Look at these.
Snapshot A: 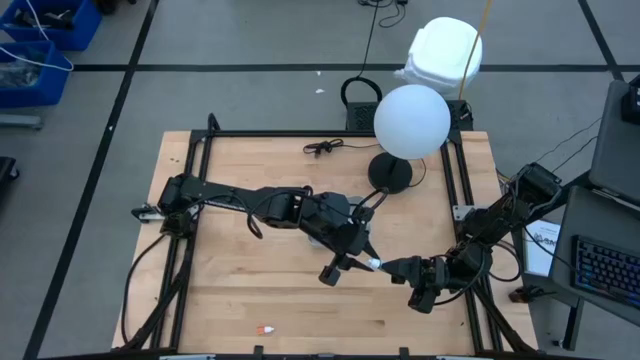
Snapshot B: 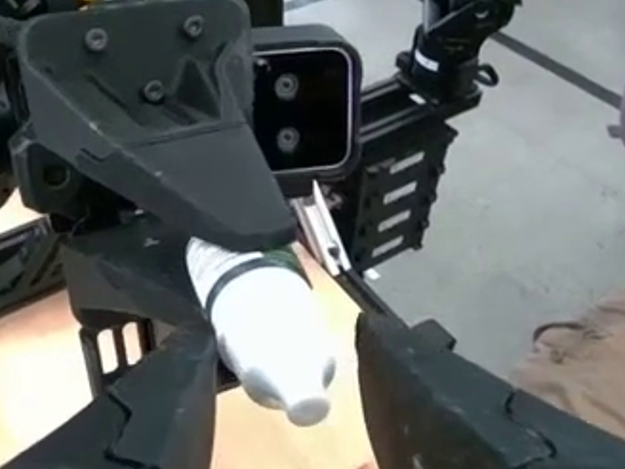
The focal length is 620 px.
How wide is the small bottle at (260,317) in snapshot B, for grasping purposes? 1.6 centimetres
